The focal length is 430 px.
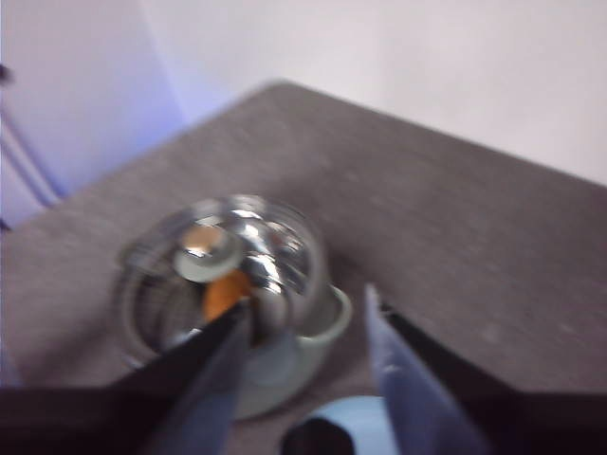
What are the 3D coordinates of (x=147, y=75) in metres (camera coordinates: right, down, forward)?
(-0.582, -0.537, 1.529)

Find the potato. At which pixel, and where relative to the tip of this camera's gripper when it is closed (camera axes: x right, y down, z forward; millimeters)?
[226,294], offset (-97, 53, 357)

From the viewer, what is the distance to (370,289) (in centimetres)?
59.9

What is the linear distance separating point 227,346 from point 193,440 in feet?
0.07

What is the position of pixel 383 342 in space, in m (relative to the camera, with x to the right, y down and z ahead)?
(0.019, 0.031, 0.113)

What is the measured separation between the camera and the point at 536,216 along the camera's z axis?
646 millimetres

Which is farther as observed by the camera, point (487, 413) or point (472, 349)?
point (472, 349)

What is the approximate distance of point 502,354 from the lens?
509 millimetres

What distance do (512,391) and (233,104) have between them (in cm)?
102.9

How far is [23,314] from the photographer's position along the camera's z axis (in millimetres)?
656

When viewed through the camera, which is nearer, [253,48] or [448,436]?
[448,436]

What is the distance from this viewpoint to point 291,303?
22.22 inches

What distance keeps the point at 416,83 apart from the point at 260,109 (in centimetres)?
36.8

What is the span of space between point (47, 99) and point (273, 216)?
130.7cm

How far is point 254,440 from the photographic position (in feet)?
1.57

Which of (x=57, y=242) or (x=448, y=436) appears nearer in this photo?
(x=448, y=436)

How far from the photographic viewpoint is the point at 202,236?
0.44 metres

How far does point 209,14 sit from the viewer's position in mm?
1167
